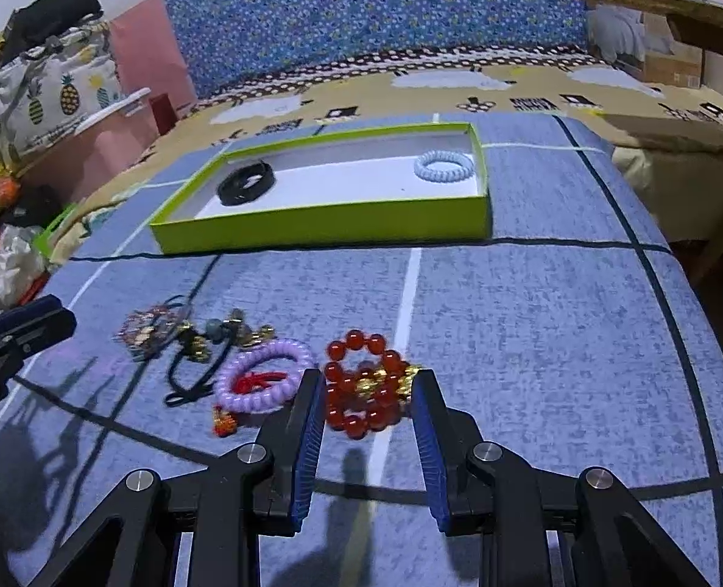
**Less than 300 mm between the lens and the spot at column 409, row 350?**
Yes.

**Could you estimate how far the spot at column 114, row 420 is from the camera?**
17.8 cm.

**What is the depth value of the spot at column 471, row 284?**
21.1 cm.

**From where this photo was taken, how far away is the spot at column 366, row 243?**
25.8 cm.

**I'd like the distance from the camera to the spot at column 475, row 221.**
22.9 cm.

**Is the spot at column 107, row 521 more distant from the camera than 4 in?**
No.

